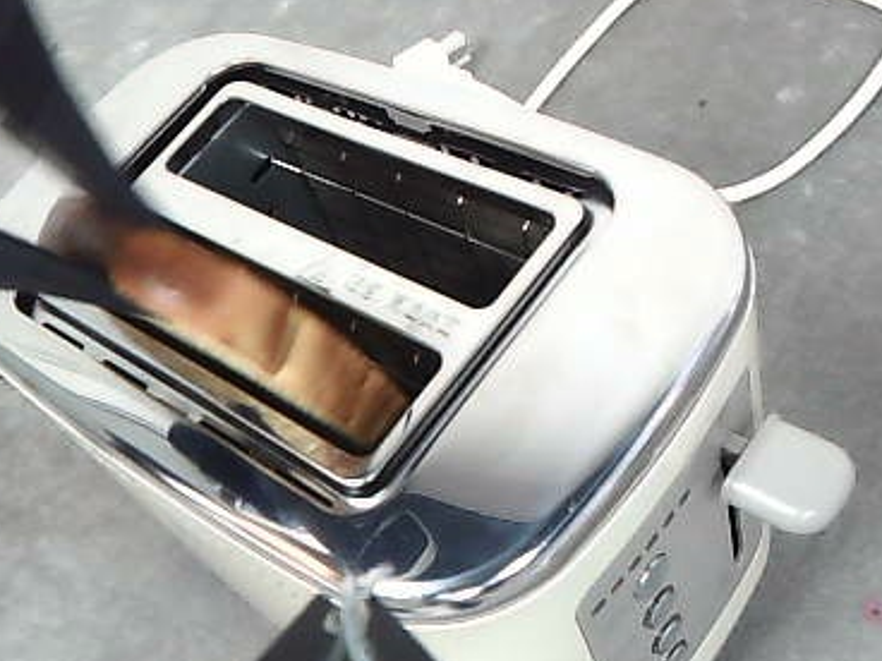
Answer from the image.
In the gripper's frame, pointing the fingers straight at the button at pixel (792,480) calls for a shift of 4.5in right and 1.9in down.
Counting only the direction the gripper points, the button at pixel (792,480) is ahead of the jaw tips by 5.7in.
